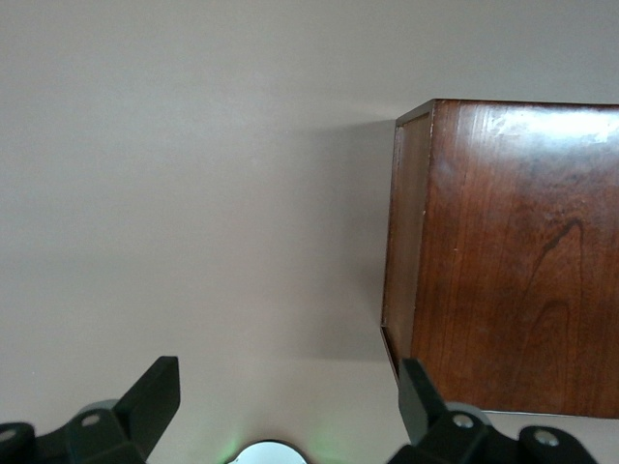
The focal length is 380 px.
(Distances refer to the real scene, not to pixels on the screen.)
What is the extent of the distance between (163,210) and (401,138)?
1.289ft

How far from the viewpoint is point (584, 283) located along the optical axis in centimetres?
39.4

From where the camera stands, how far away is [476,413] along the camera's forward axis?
11.4 centimetres

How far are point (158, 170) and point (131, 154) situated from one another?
0.164 ft

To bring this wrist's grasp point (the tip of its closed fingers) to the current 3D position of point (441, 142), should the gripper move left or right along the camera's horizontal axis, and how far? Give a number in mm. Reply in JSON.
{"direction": "right", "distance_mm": 139}

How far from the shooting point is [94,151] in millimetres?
601

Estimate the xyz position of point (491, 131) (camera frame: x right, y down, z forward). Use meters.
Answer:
(0.177, -0.103, 0.368)

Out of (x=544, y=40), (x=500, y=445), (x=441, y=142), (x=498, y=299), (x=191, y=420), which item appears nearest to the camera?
(x=500, y=445)

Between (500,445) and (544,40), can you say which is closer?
(500,445)

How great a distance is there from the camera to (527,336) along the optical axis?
1.340 ft

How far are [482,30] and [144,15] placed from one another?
0.501 m

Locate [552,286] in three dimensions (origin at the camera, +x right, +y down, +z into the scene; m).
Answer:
(0.256, 0.054, 0.396)

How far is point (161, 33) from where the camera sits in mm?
560

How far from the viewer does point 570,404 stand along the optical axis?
1.390 feet

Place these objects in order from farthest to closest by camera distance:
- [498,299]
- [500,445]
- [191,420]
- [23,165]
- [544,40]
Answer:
[191,420] → [23,165] → [544,40] → [498,299] → [500,445]

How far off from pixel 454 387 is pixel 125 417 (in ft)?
1.304

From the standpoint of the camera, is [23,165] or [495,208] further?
[23,165]

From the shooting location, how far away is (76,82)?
1.903ft

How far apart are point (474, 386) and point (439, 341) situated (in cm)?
7.0

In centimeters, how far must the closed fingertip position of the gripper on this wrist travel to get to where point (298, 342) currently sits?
50.5

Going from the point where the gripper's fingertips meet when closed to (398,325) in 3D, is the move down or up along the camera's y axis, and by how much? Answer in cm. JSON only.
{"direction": "down", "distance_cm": 5.5}

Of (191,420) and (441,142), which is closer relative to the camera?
(441,142)

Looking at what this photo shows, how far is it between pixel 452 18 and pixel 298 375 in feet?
2.043

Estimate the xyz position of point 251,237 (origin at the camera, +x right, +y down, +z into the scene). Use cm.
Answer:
(-10.0, 0.2, 61.9)

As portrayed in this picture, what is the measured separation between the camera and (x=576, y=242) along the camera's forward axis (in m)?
0.386

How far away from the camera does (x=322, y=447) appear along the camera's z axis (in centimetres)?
69.5

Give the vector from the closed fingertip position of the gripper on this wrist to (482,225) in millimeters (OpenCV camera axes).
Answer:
(186, -73, 222)
